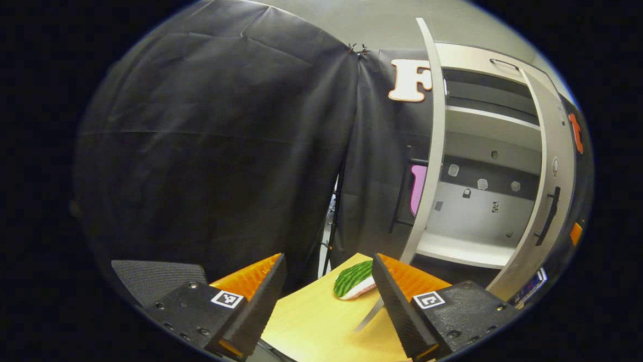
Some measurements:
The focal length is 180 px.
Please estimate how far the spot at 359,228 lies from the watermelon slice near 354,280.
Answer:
Looks like 40.6 cm.
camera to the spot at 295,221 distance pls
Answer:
I'd estimate 69.5 cm.
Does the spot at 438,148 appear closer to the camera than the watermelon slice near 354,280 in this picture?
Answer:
Yes.
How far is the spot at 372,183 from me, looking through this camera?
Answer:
The spot at 372,183 sits about 87.7 cm away.
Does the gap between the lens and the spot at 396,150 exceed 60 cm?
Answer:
Yes.
